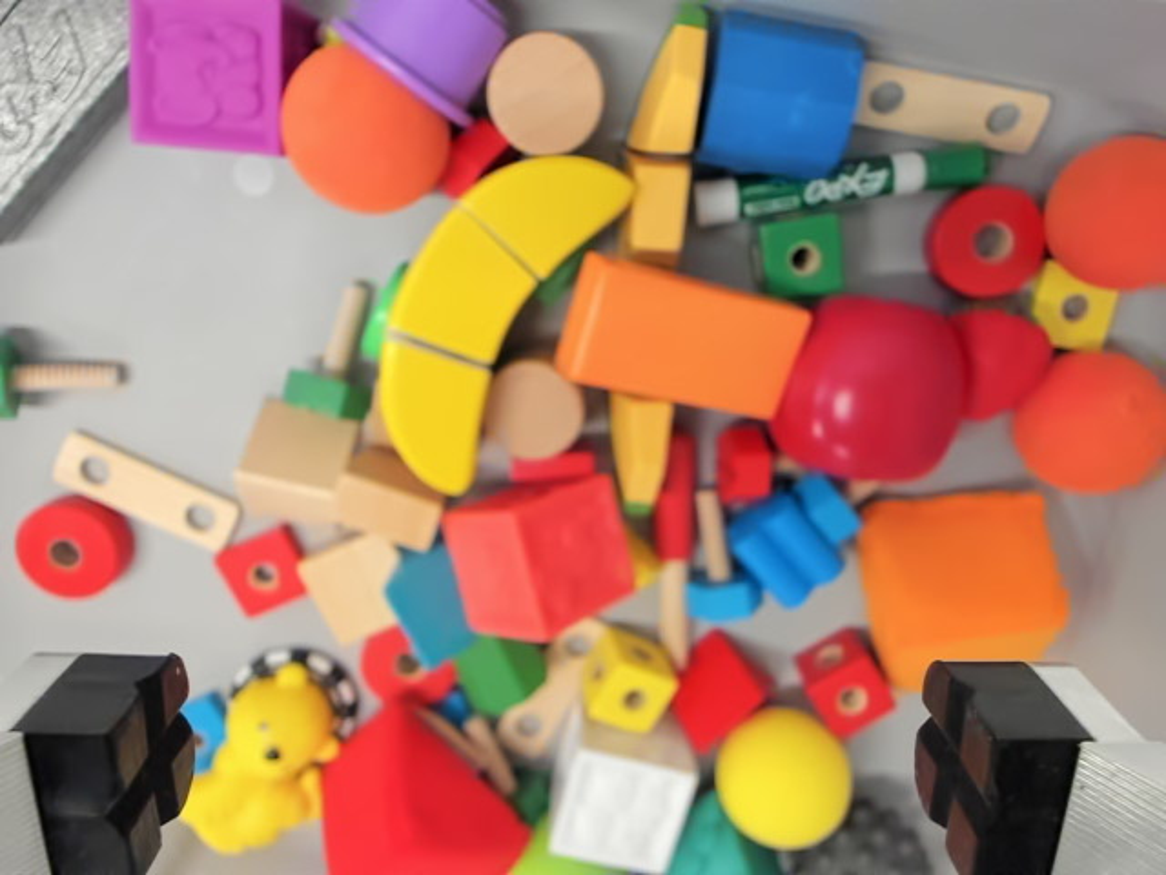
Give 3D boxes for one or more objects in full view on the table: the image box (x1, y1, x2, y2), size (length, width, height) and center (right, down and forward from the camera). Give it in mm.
orange cube: [858, 492, 1069, 691]; [80, 75, 54]; [166, 66, 409] mm
yellow bear toy: [182, 662, 341, 855]; [89, 56, 39]; [-145, 149, 440] mm

